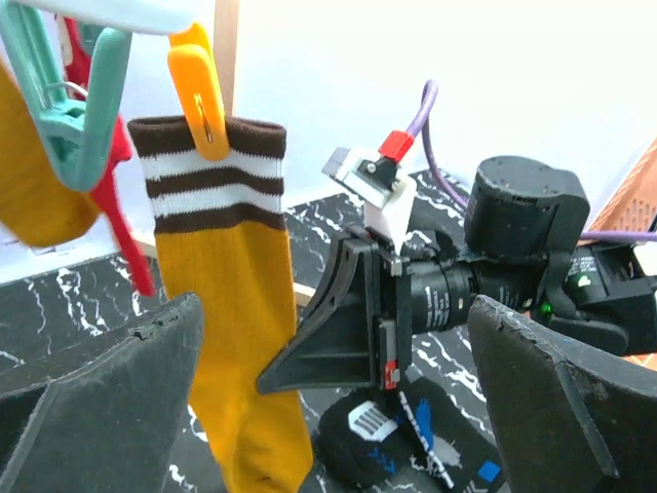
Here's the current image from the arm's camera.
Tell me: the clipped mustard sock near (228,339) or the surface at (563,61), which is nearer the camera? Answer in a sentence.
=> For the clipped mustard sock near (228,339) versus the surface at (563,61), closer to the camera is the clipped mustard sock near (228,339).
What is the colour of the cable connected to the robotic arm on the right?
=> Purple.
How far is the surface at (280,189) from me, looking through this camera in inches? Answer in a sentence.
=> From where the picture was taken, the surface at (280,189) is about 8.8 in away.
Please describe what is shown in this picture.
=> A black robotic gripper reaches towards a striped-cuff sock hanging from a clothes peg above a marbled surface, with dark patterned fabric lying below and the jaws of another gripper in the foreground.
